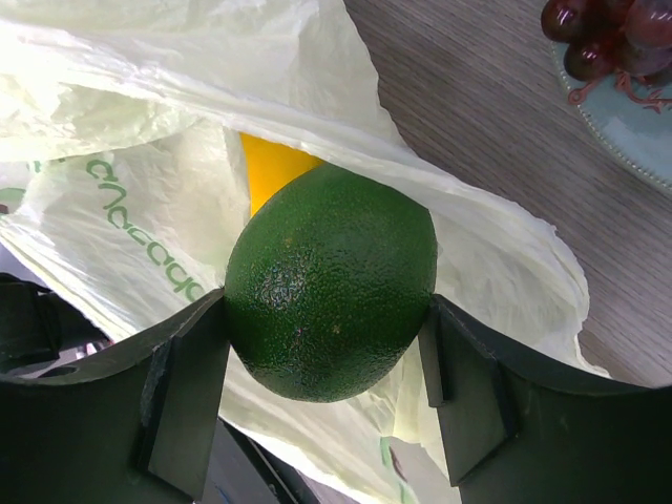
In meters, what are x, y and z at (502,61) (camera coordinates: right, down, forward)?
(0.092, -0.106, 0.227)

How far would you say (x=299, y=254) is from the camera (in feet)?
0.358

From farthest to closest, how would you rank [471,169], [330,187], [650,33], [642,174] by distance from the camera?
1. [471,169]
2. [642,174]
3. [650,33]
4. [330,187]

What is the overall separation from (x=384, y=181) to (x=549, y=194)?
0.145m

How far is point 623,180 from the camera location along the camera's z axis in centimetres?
20.4

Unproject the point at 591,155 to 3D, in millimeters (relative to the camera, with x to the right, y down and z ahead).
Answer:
(131, -49, 210)

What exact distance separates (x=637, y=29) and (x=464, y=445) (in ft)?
0.484

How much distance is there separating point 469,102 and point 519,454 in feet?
0.695

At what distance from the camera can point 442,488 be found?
0.272 metres

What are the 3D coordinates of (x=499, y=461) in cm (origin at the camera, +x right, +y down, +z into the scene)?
(3.1, 4.1, 7.9)

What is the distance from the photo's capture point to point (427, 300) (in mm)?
125

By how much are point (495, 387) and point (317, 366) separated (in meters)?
0.050

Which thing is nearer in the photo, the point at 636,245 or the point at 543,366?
the point at 543,366

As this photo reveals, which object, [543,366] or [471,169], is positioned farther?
[471,169]

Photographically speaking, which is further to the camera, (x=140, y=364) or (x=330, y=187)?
(x=330, y=187)

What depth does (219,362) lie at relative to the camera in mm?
126

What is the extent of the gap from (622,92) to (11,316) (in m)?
0.466

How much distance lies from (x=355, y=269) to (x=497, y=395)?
0.150ft

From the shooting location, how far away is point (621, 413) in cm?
4.6

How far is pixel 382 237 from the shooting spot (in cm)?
11.1

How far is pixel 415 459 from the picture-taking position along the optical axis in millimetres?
281

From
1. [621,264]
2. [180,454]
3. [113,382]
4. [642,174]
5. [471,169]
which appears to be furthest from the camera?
[471,169]

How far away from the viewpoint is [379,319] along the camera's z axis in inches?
4.38
